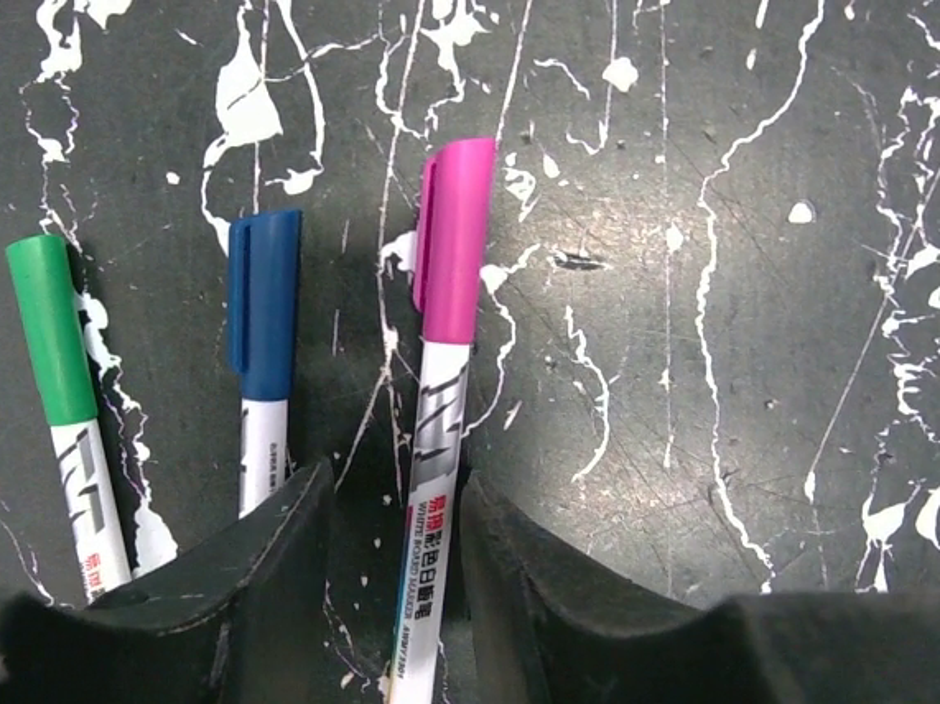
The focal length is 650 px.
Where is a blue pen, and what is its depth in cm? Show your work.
Location: (262, 354)
Endpoints: (228, 363), (293, 365)
Size in pixels = sqrt((293 - 228)^2 + (365 - 363)^2) = 65 px
Real size: about 1.4 cm
Depth = focal length * real size / size in pixels = 650 * 1.4 / 65 = 14.0 cm
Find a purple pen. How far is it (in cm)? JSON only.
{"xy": [438, 379], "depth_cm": 13.9}
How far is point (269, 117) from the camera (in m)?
0.140
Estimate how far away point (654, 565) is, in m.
0.152
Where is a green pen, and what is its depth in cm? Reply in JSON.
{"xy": [60, 389], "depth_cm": 14.4}
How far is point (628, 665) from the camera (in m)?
0.046
